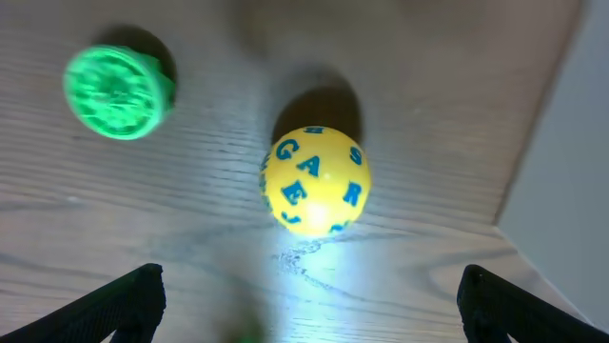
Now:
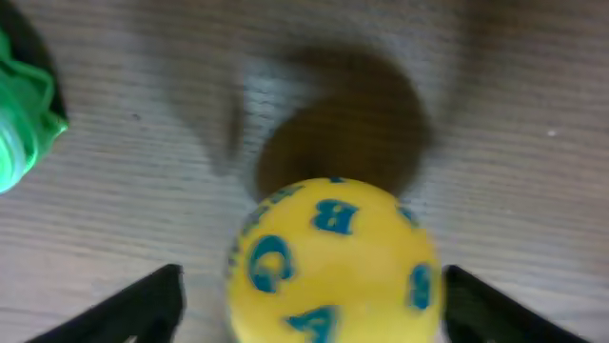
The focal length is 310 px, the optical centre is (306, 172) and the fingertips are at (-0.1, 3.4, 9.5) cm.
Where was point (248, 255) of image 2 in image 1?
[276, 150]
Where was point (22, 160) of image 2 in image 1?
[164, 109]
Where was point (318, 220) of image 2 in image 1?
[307, 131]
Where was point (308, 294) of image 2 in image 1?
[305, 154]
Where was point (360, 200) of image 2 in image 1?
[325, 127]
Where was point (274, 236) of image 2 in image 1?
[288, 139]
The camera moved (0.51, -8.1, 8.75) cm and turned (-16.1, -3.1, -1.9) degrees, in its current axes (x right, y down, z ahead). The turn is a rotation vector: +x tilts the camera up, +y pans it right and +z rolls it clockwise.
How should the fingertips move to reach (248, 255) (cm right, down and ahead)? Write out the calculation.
In image 1: (276, 150)
Lens distortion: small
Corrected for the turn = (276, 150) rotated by (16.1, 3.1, 1.9) degrees = (294, 58)
Shift in y = 58 - 255 = -197 px
Pixels from centre = 58 - 172 = -114 px
Depth = (focal length * move down - pixels from centre * move ahead) / shift = (310 * (-8.1) - (-114) * 8.75) / (-197) = (-2511 - (-997.5)) / (-197) = -1513.5 / (-197) = 7.7 cm
Right of the camera = (x - centre x) * depth / focal length = (248 - 306) * 7.7 / 310 = -1.4 cm
Down from the camera = (y - centre y) * depth / focal length = (255 - 172) * 7.7 / 310 = 2.1 cm
From the fingertips = (right, down, depth) - fingertips = (-1.4, 2.1, 7.7) - (-0.1, 3.4, 9.5) = (-1.3, -1.3, -1.8) cm
Between the fingers? no
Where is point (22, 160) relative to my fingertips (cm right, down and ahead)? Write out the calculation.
In image 1: (164, 109)
Lens distortion: small
Corrected for the turn = (164, 109) rotated by (16.1, 3.1, 1.9) degrees = (174, 8)
Shift in x = 174 - 22 = 152 px
Pixels from centre = 174 - 306 = -132 px
Depth = (focal length * move right - pixels from centre * move ahead) / shift = (310 * 0.51 - (-132) * 8.75) / 152 = (158.1 - (-1155)) / 152 = 1313.1 / 152 = 8.6 cm
Right of the camera ≈ -8.0 cm
Down from the camera ≈ -0.3 cm
From the fingertips = (right, down, depth) - fingertips = (-8.0, -0.3, 8.6) - (-0.1, 3.4, 9.5) = (-7.9, -3.7, -0.9) cm
Between the fingers? no
